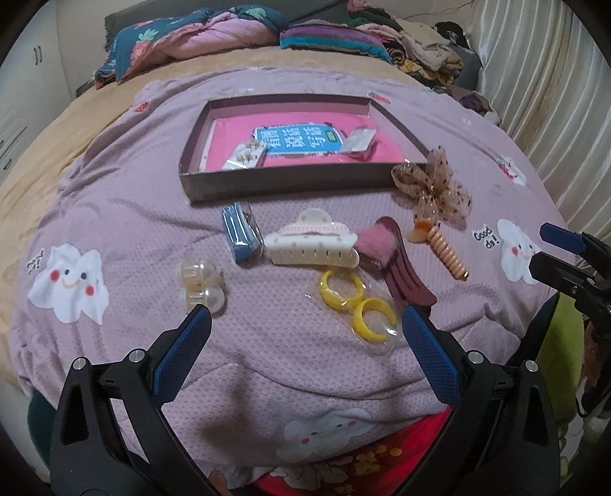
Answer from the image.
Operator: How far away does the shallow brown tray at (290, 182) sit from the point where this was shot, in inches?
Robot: ~9.1 inches
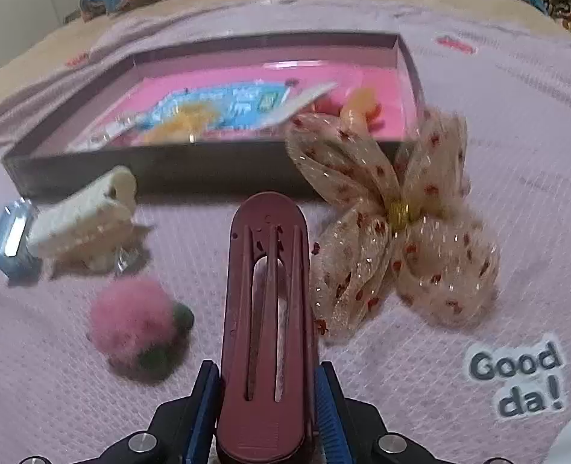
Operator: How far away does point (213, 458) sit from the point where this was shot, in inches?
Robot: ~4.4 inches
